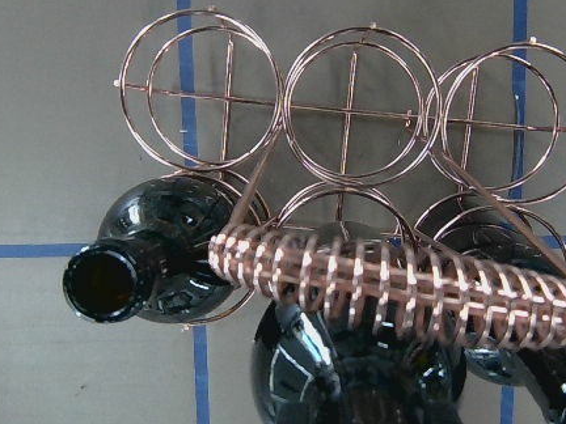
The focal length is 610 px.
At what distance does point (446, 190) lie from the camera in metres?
0.44

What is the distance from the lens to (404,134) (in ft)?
1.43

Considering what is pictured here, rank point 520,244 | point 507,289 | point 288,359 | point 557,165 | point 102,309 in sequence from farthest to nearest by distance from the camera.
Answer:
point 557,165 > point 520,244 > point 102,309 > point 288,359 > point 507,289

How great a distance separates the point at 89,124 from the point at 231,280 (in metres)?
0.35

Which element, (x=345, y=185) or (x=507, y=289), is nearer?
(x=507, y=289)

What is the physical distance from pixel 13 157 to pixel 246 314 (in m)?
0.21

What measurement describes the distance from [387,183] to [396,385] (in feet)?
0.99

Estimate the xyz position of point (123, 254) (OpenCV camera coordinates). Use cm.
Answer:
(-5.1, 1.4, 19.9)

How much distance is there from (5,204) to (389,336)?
1.227ft

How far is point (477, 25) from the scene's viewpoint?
0.42 metres

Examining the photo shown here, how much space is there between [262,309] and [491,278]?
0.35m

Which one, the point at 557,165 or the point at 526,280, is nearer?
the point at 526,280

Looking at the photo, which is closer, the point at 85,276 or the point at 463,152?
the point at 85,276

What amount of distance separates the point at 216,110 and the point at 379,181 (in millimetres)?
129

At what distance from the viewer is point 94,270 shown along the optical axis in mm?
201

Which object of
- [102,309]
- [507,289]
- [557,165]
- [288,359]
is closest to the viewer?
[507,289]

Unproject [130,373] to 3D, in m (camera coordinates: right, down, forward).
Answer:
(-0.118, 0.126, 0.479)

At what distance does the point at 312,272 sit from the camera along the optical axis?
0.421 feet

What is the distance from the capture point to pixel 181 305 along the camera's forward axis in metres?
0.28

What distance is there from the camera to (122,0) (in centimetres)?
43.4

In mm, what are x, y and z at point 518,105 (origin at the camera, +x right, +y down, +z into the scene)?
(170, -77, 428)

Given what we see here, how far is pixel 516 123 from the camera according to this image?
1.408 feet

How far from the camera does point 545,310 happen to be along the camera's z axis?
0.13 metres
